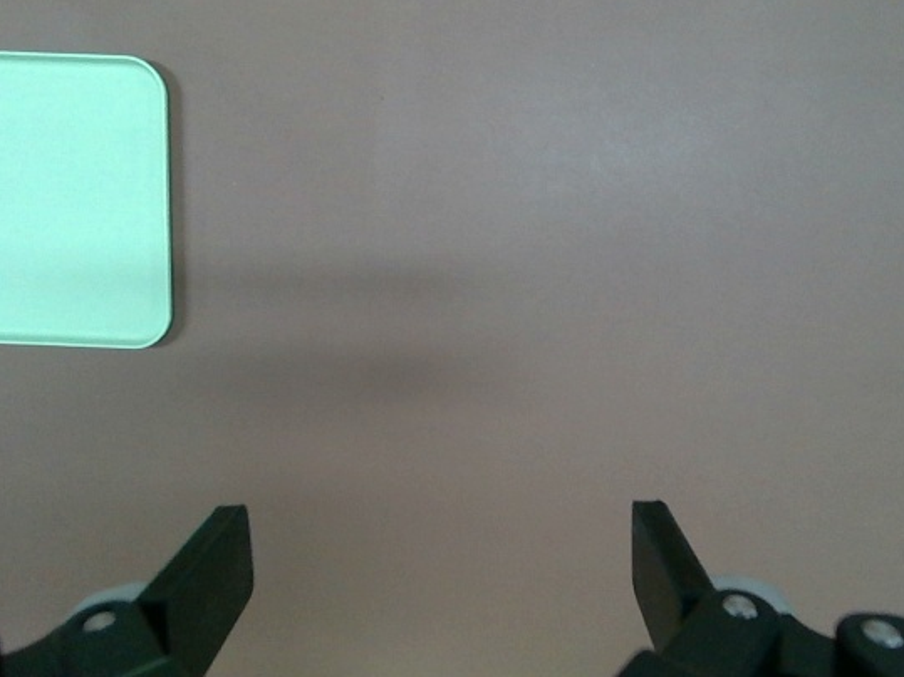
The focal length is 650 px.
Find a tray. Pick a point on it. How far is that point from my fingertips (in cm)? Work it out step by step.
Where the fingertips would meet: at (442, 513), depth: about 16.4 cm
Tray: at (57, 223), depth: about 59.7 cm
Forward = object depth - fingertip depth = 59.7 - 16.4 = 43.3 cm
Right of the fingertips: about -38.6 cm
Down from the fingertips: about -11.0 cm
Total distance = sqrt(forward^2 + right^2 + down^2) = sqrt(43.3^2 + (-38.6)^2 + (-11.0)^2) = 59.0 cm
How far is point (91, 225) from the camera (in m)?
0.597
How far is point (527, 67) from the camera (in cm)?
57.6
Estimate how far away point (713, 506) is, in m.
0.625
